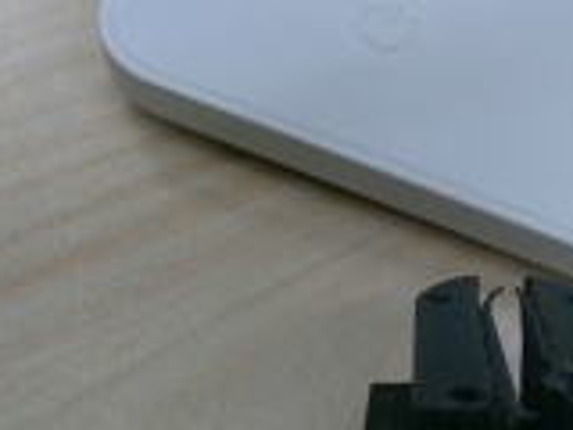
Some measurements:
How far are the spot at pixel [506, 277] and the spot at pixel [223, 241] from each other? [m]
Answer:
The direct distance between the spot at pixel [506, 277] and the spot at pixel [223, 241] works out to 0.045 m.
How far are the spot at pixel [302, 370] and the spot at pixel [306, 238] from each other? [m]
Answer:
In the real scene, the spot at pixel [302, 370] and the spot at pixel [306, 238] are separated by 0.023 m, point to point.
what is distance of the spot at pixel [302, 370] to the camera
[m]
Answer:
The depth of the spot at pixel [302, 370] is 0.112 m.
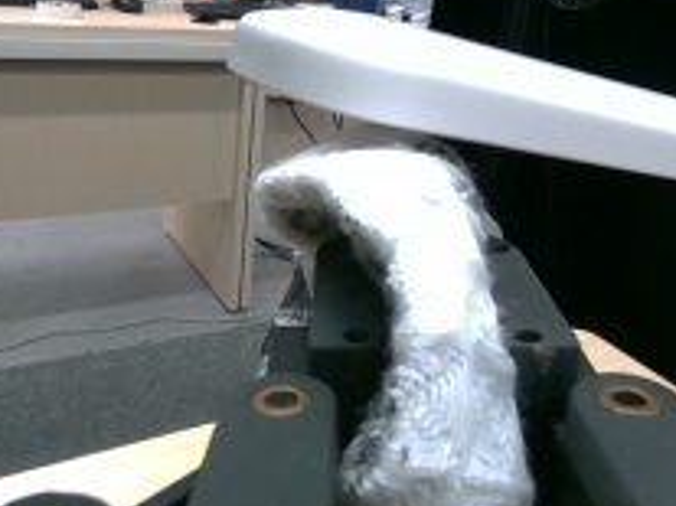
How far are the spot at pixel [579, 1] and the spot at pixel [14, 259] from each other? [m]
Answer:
The direct distance between the spot at pixel [579, 1] and the spot at pixel [14, 259] works out to 1.642 m.
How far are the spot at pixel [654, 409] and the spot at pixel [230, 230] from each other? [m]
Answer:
In the real scene, the spot at pixel [654, 409] and the spot at pixel [230, 230] are separated by 1.842 m, point to point.
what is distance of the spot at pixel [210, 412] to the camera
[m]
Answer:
The depth of the spot at pixel [210, 412] is 1.547 m.
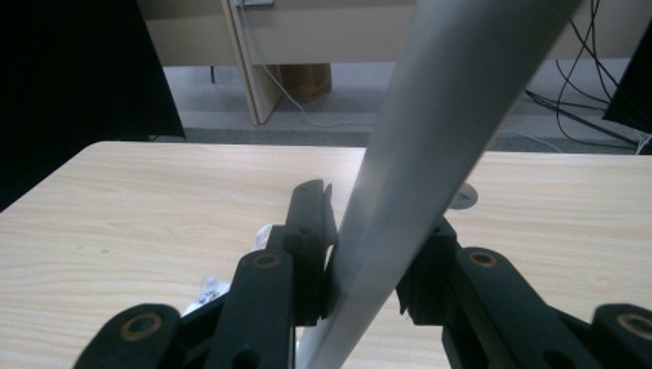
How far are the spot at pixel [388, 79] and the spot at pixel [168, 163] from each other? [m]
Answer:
The direct distance between the spot at pixel [388, 79] and the spot at pixel [168, 163] works out to 1.896 m.
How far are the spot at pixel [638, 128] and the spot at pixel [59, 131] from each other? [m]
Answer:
In the real scene, the spot at pixel [638, 128] and the spot at pixel [59, 131] are separated by 2.033 m, point to point.
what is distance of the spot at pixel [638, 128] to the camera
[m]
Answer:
The depth of the spot at pixel [638, 128] is 1.218 m.
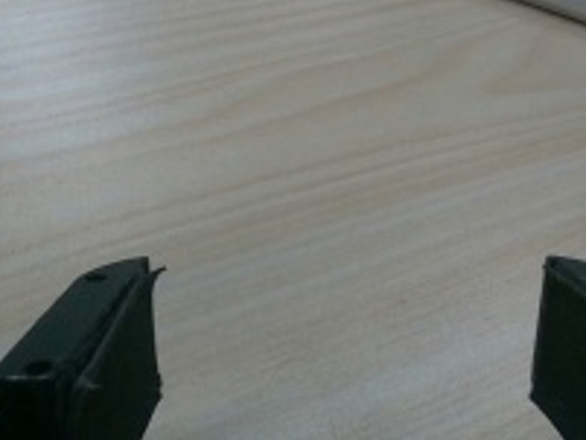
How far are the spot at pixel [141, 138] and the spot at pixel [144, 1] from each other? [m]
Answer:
The direct distance between the spot at pixel [141, 138] and the spot at pixel [144, 1] works out to 0.067 m.
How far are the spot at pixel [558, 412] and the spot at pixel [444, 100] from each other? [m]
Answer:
In the real scene, the spot at pixel [558, 412] and the spot at pixel [444, 100] are separated by 0.124 m, point to point.
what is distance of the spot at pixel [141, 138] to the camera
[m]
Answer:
The depth of the spot at pixel [141, 138] is 0.171 m.
